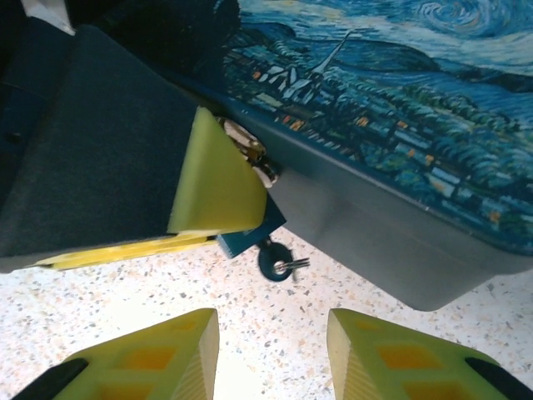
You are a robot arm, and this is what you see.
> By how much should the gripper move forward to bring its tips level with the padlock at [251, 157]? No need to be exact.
Roughly 4 cm.
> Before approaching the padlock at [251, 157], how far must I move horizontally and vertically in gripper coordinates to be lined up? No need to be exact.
Move 1 cm left and 4 cm up.
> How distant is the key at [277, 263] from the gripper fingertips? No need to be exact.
My estimate: 3 cm.
